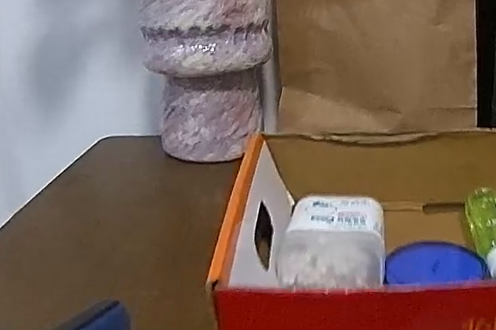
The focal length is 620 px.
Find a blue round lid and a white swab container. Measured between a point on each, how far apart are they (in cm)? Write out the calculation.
Blue round lid: at (431, 262), depth ≈ 40.6 cm
White swab container: at (335, 242), depth ≈ 38.4 cm
Gap in the image plane ≈ 6.6 cm
Depth gap = 40.6 - 38.4 = 2.2 cm
Total distance = √(gap in the image plane² + depth gap²) = √(6.6² + 2.2²) = 7.0 cm
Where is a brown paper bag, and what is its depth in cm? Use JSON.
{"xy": [377, 21], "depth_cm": 61.6}
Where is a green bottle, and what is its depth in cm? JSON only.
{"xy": [489, 221], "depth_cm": 43.1}
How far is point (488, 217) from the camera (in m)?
0.434
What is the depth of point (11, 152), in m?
0.777
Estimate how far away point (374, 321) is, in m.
0.285
